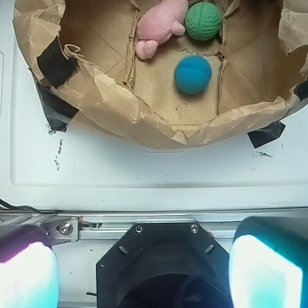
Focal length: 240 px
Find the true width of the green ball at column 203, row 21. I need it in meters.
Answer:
Close to 0.04 meters.
